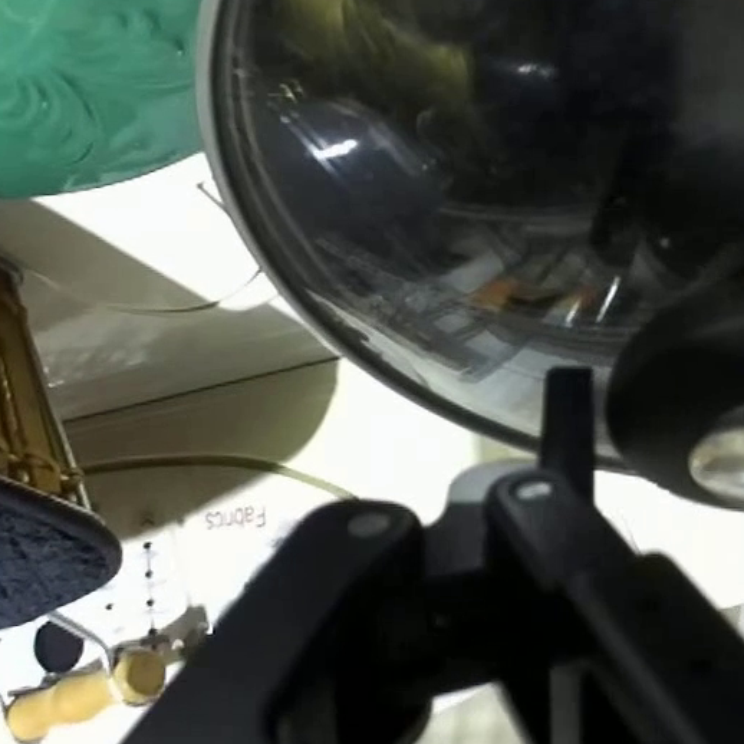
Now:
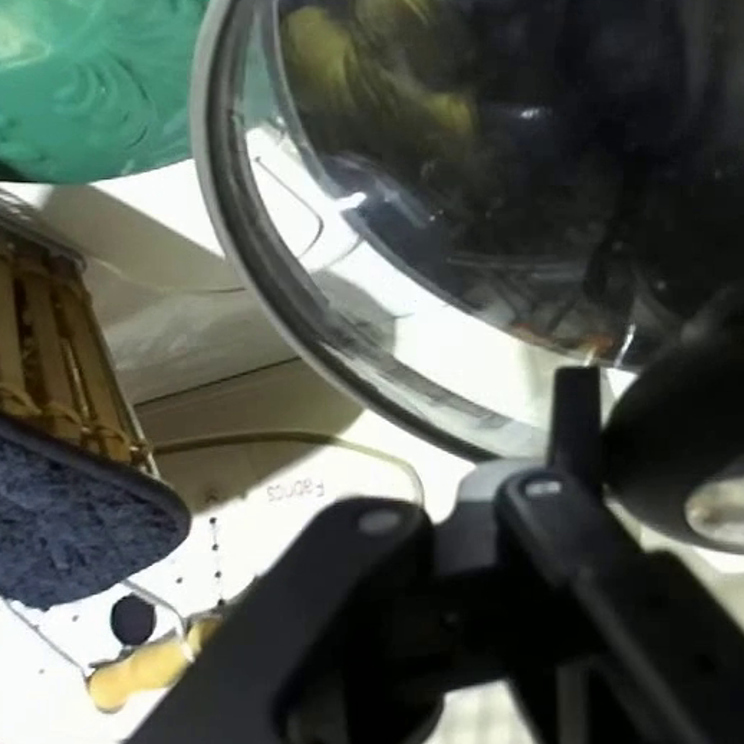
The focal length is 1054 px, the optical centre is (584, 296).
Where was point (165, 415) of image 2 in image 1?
[103, 432]
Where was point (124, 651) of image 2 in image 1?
[47, 678]
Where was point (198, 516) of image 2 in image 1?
[132, 543]
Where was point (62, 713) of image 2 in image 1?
out of view
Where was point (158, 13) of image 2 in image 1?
[107, 30]
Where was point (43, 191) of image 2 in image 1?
out of view
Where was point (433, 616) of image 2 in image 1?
on the gripper
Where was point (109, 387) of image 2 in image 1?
[41, 409]
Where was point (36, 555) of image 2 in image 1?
out of view
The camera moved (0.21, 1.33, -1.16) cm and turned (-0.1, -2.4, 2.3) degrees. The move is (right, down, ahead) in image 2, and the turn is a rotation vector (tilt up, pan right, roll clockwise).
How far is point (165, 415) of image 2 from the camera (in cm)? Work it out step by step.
In image 1: (103, 432)
Lens distortion: small
Without the rotation = (103, 432) rotated by (0.1, 2.4, -2.3) degrees = (161, 446)
Disparity in y = 446 - 415 = 31 px
Pixels from centre = 446 - 296 = 150 px
Depth = (focal length × move down - pixels from centre × move ahead) / disparity = (1054 × 1.33 - 150 × (-1.16)) / 31 = (1401.82 - (-174)) / 31 = 1575.82 / 31 = 50.8 cm
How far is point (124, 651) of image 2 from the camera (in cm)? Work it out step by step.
In image 1: (47, 678)
Lens distortion: small
Without the rotation = (47, 678) rotated by (0.1, 2.4, -2.3) degrees = (117, 688)
Disparity in y = 688 - 651 = 37 px
Pixels from centre = 688 - 296 = 392 px
Depth = (focal length × move down - pixels from centre × move ahead) / disparity = (1054 × 1.33 - 392 × (-1.16)) / 37 = (1401.82 - (-454.72)) / 37 = 1856.54 / 37 = 50.2 cm
